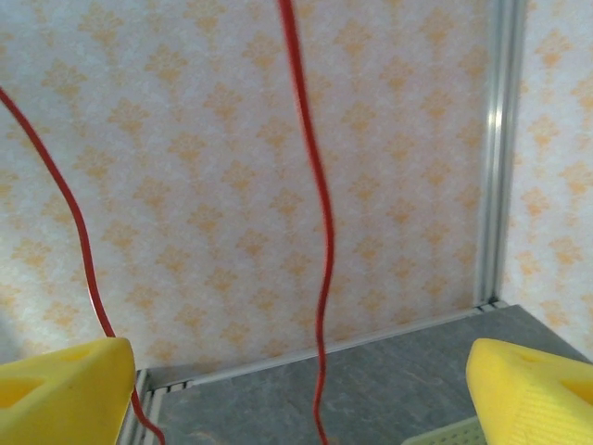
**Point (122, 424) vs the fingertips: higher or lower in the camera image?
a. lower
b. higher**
a

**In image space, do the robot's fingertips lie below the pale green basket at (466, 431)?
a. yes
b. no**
b

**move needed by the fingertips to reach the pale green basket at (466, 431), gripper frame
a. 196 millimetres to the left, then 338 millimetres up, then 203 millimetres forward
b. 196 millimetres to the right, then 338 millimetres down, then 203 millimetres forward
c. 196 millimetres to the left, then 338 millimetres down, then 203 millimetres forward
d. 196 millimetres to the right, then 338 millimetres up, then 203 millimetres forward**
b

